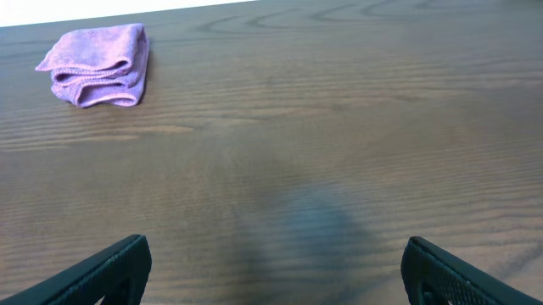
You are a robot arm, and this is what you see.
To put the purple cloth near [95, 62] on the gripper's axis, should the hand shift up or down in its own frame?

It's up.

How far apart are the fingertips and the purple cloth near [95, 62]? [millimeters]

The gap is 349 millimetres.

